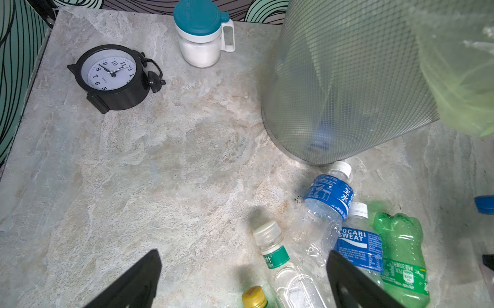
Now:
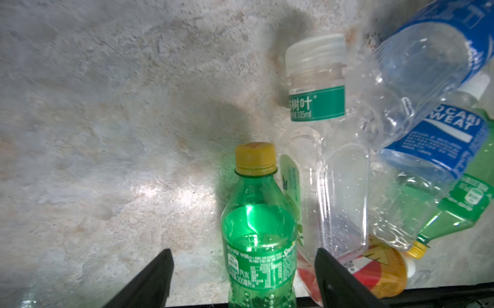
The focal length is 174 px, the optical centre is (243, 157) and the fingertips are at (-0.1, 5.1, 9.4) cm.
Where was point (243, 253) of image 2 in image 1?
out of view
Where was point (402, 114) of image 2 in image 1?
[314, 251]
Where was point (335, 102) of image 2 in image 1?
[281, 256]
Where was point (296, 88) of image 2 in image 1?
[263, 251]
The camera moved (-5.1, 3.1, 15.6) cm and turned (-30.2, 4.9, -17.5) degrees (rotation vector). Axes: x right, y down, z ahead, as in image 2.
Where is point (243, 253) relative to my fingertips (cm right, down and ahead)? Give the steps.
Same point in image 1: out of view, so can't triangulate
Depth by eye ≈ 11.9 cm
Right of the camera ≈ 0.0 cm
Down from the camera ≈ 6.1 cm
Offset = (right, down, depth) - fingertips = (0.0, 6.1, 11.9) - (-0.1, 5.1, 9.4) = (0.1, 1.0, 2.5) cm
Between the fingers? no
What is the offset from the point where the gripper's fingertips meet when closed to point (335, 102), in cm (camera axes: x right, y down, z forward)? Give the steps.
Same point in image 1: (281, 256)
Lens distortion: small
Corrected for the turn = (281, 256) rotated by (30.2, -4.9, 17.5) degrees = (247, 160)
Shift in x = 247 - 335 = -88 px
Pixels from centre = 247 - 243 = 4 px
Depth = (focal length * move right - pixels from centre * move ahead) / shift = (174 * (-5.1) - 4 * 15.6) / (-88) = (-887.4 - 62.4) / (-88) = -949.8 / (-88) = 10.8 cm
Right of the camera = (x - centre x) * depth / focal length = (335 - 243) * 10.8 / 174 = 5.7 cm
Down from the camera = (y - centre y) * depth / focal length = (102 - 157) * 10.8 / 174 = -3.4 cm
Offset = (right, down, depth) - fingertips = (5.7, -3.4, 10.8) - (-0.1, 5.1, 9.4) = (5.8, -8.5, 1.4) cm
Between the fingers? no
